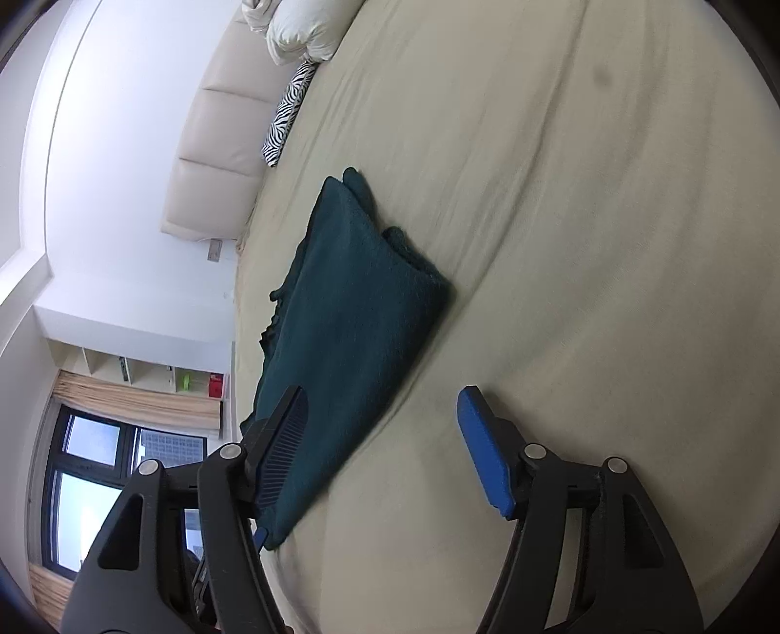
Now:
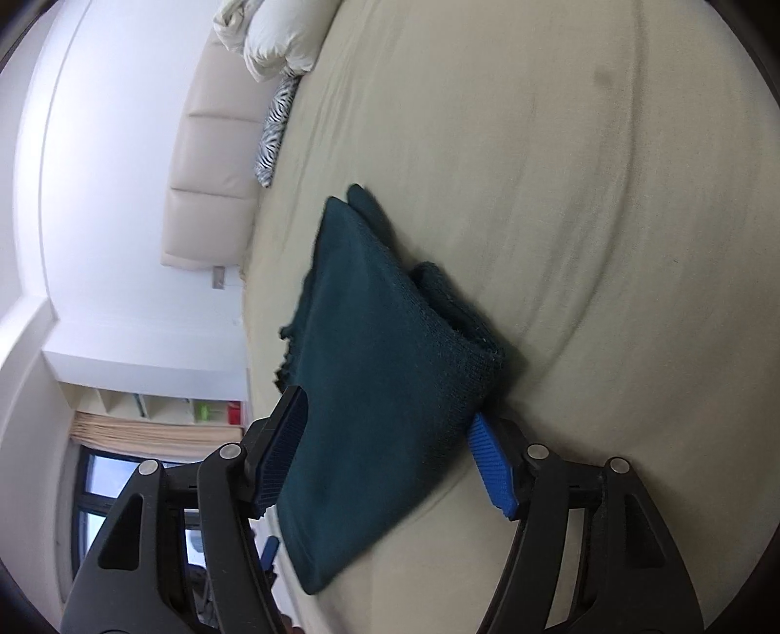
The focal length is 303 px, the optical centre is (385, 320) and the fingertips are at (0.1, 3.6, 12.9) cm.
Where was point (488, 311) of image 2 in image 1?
[432, 260]
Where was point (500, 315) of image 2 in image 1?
[440, 262]
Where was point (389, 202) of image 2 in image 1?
[376, 183]
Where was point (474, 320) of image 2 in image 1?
[423, 263]
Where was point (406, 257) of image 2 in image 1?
[382, 224]
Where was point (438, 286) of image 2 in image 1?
[399, 242]
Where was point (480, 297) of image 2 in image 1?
[428, 250]
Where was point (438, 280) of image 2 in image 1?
[399, 238]
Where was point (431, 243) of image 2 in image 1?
[400, 214]
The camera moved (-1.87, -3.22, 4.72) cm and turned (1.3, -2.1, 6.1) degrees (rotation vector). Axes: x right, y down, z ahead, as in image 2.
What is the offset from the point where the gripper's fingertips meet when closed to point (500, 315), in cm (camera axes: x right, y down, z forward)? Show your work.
In image 1: (440, 262)
Lens distortion: too large to triangulate
Estimated depth ~ 13.6 cm
Right of the camera ~ 5.4 cm
Down from the camera ~ -0.2 cm
From the fingertips = (right, down, depth) - fingertips = (5.4, -0.2, 13.6) - (0.1, 3.6, 12.9) = (5.3, -3.8, 0.7) cm
Between the fingers? no
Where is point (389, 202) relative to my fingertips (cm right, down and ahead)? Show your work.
In image 1: (376, 183)
Lens distortion: too large to triangulate
Estimated depth ~ 23.6 cm
Right of the camera ~ 0.3 cm
Down from the camera ~ -9.7 cm
From the fingertips = (right, down, depth) - fingertips = (0.3, -9.7, 23.6) - (0.1, 3.6, 12.9) = (0.2, -13.3, 10.7) cm
Between the fingers? no
